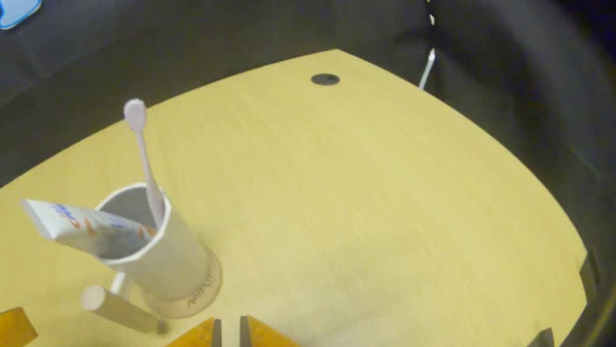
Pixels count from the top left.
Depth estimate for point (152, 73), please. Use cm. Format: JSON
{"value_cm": 43.7}
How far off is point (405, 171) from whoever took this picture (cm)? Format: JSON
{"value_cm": 32.9}
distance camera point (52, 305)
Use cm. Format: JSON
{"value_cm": 18.8}
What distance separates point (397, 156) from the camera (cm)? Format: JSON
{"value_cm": 34.9}
